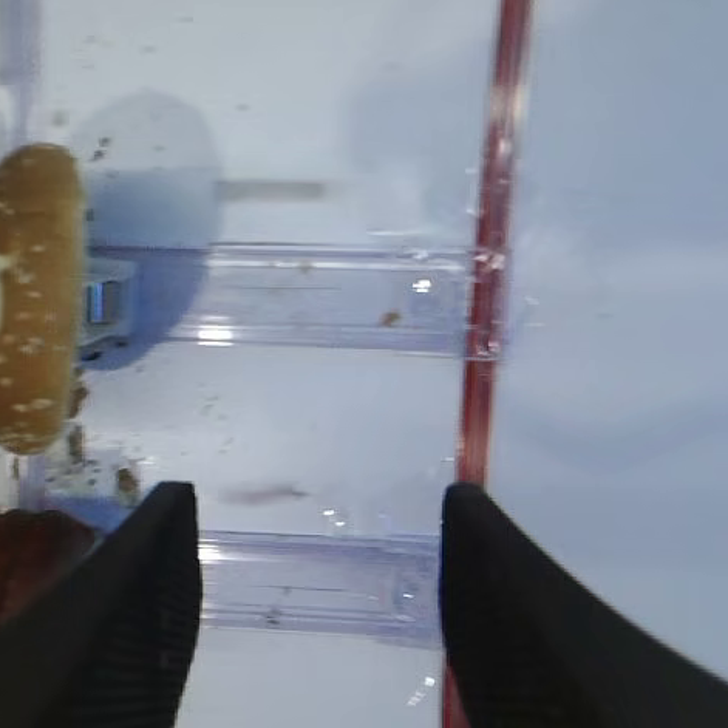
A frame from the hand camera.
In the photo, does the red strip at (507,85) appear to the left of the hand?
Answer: No
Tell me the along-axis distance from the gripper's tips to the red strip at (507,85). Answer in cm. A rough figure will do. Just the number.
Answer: 16
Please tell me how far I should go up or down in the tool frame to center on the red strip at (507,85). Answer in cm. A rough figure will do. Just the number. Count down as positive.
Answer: -6
